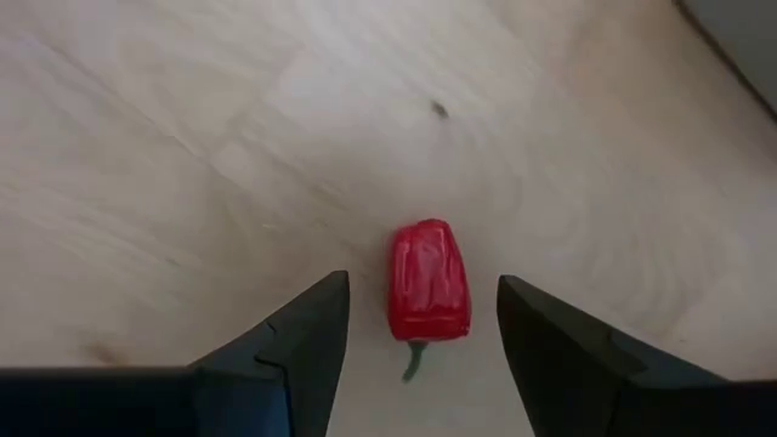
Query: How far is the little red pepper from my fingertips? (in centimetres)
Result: 0.1 cm.
